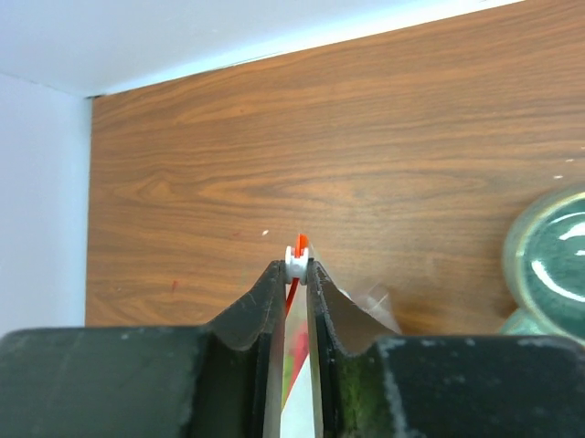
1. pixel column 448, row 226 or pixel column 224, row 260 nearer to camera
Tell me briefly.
Pixel column 448, row 226 is nearer the lens.
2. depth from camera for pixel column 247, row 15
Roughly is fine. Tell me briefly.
Close to 369 mm.
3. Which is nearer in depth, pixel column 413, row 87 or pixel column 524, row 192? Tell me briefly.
Pretty sure it's pixel column 524, row 192.
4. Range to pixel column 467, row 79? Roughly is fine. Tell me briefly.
310 mm or so.
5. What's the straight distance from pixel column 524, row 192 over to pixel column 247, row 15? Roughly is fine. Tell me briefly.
That's roughly 314 mm.
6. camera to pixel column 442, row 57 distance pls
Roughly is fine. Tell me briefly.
320 mm or so.
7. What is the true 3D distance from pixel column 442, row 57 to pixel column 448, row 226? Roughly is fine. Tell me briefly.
Roughly 152 mm in a straight line.
